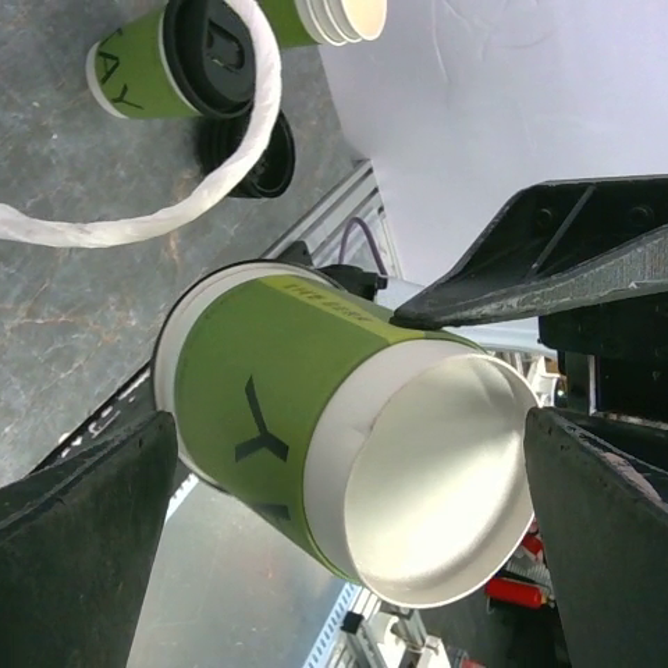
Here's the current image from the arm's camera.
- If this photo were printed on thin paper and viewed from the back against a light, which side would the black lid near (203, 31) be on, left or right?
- Right
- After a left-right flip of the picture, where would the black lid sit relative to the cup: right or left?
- Right
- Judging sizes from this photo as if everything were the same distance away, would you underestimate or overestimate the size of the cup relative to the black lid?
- Overestimate
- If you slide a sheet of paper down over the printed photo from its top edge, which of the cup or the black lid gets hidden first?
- The black lid
